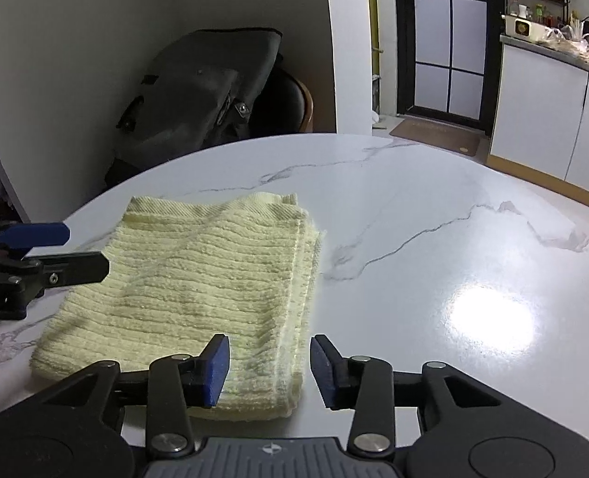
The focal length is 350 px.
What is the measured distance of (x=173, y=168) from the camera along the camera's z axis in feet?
1.255

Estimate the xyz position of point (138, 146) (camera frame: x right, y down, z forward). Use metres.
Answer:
(-0.344, -0.213, 0.695)

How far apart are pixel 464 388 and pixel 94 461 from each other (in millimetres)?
86

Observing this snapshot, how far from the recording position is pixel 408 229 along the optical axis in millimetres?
263

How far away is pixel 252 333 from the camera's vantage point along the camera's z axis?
0.182 m

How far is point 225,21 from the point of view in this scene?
75.5 centimetres

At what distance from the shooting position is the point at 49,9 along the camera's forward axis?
0.502 metres

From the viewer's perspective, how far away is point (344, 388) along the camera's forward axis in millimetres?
93

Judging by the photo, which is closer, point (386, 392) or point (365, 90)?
point (386, 392)

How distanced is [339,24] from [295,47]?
0.119 metres

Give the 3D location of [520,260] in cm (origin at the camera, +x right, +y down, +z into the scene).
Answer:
(17.7, 1.4, 22.7)

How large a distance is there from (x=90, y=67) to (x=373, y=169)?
0.747 meters

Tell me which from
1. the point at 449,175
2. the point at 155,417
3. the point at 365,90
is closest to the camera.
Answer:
the point at 155,417

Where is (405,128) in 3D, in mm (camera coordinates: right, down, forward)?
(767, -771, 2215)

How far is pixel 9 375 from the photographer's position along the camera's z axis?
0.550ft

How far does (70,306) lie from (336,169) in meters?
0.271

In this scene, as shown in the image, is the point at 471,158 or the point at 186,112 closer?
the point at 186,112

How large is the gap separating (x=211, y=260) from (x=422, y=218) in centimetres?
17.1

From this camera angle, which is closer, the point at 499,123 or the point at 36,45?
the point at 36,45

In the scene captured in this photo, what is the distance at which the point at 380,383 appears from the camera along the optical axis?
0.083 m

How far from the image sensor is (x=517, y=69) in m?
1.316

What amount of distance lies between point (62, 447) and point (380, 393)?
71 mm

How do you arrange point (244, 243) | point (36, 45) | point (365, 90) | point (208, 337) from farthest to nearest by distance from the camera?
1. point (365, 90)
2. point (36, 45)
3. point (244, 243)
4. point (208, 337)
